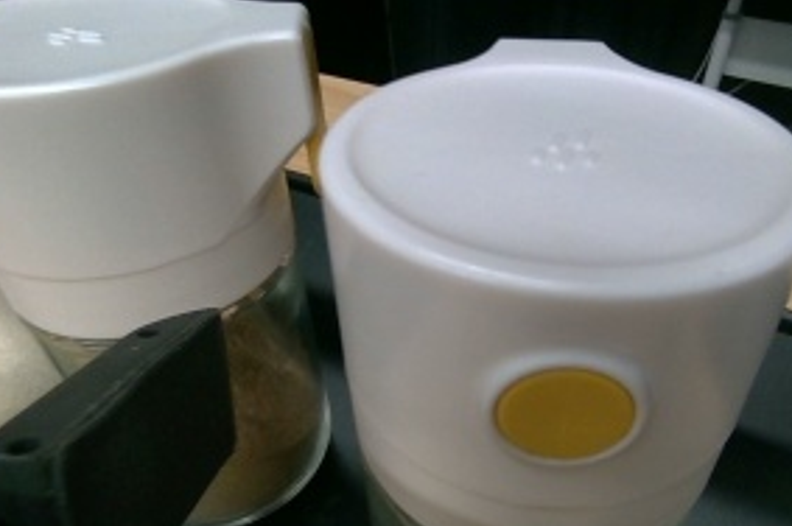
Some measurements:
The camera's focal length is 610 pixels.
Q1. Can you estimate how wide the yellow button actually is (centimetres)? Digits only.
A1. 1.4

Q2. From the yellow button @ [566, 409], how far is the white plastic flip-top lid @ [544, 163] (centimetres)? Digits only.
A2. 2.9

